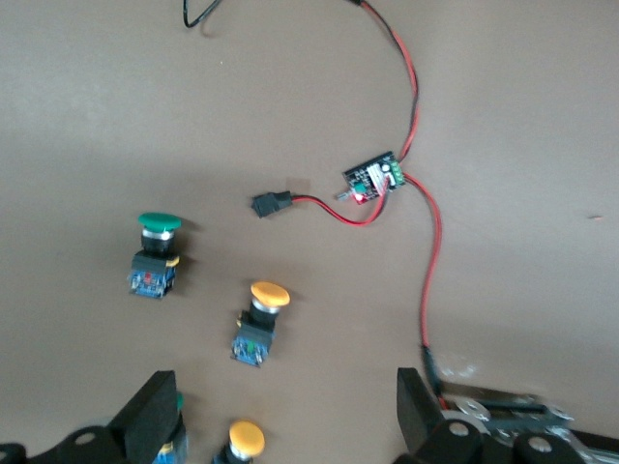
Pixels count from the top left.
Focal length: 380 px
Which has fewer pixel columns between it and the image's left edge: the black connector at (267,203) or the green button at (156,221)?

The green button.

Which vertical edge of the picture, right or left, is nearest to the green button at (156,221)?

Left.

